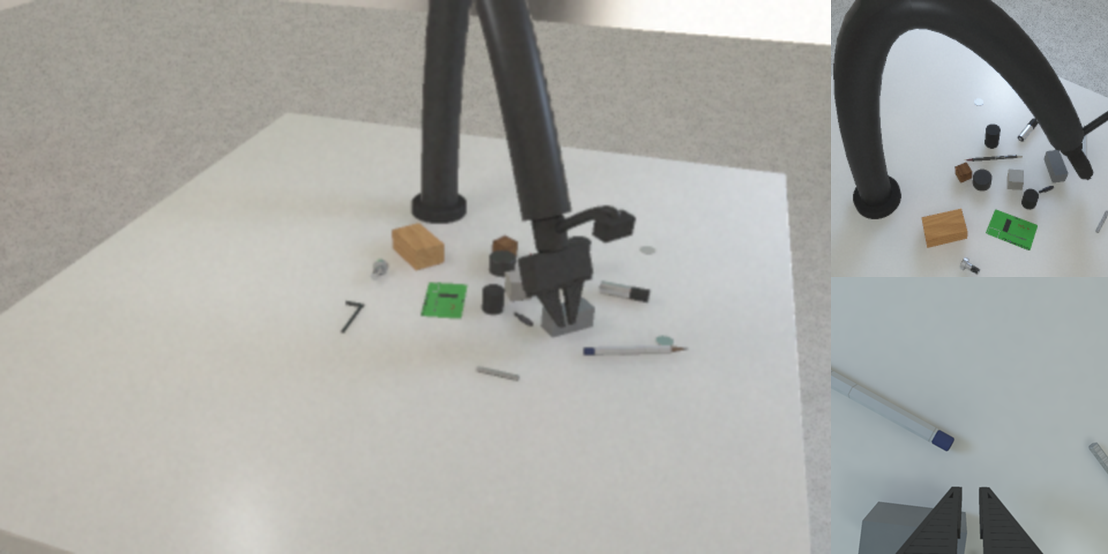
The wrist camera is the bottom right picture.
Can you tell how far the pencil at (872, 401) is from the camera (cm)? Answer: 16.1
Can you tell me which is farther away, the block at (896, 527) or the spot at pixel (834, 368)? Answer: spot at pixel (834, 368)
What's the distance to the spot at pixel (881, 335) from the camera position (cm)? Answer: 17.0
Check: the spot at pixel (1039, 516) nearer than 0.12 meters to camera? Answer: No
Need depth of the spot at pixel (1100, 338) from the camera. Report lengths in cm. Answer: 17.6
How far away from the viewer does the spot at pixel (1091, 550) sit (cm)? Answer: 18.1
